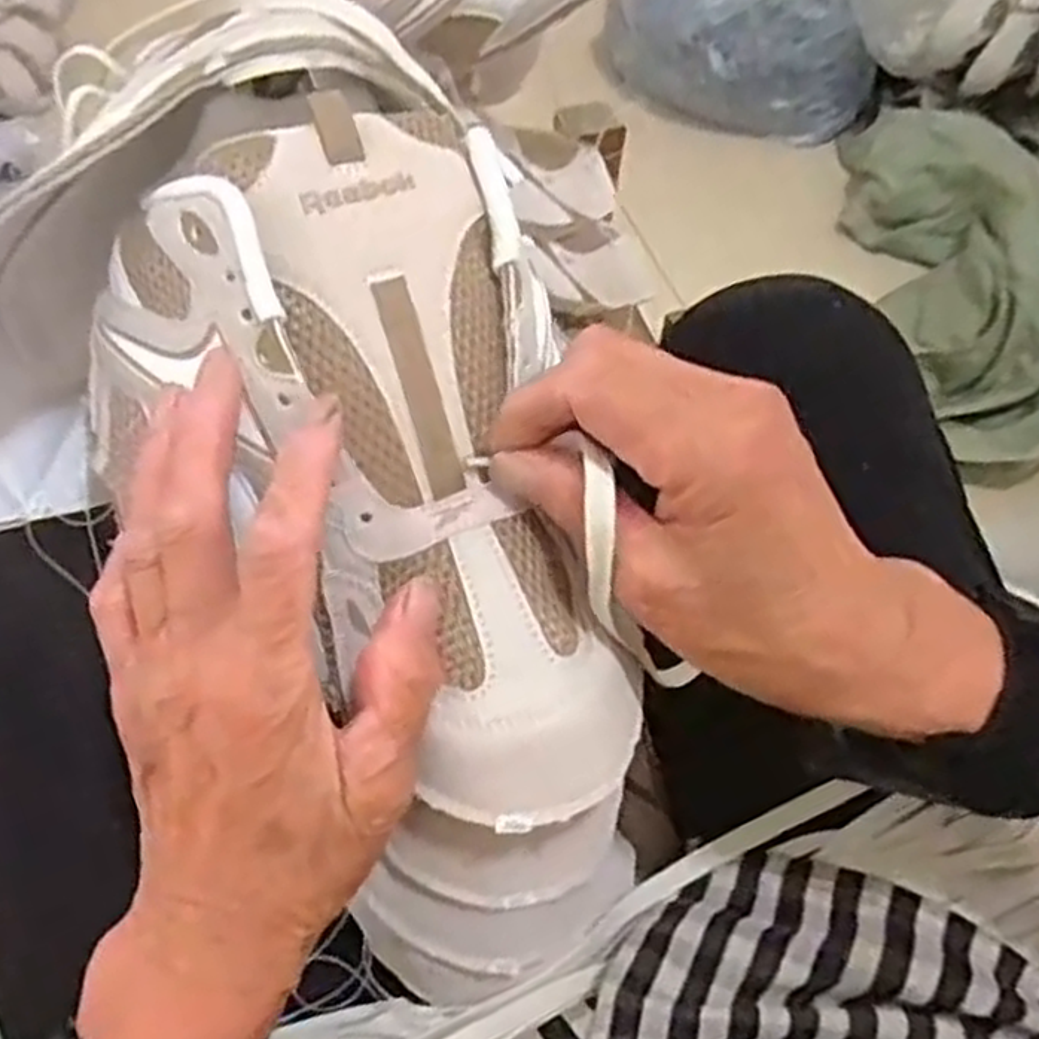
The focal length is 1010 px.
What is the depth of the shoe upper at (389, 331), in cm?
30.4
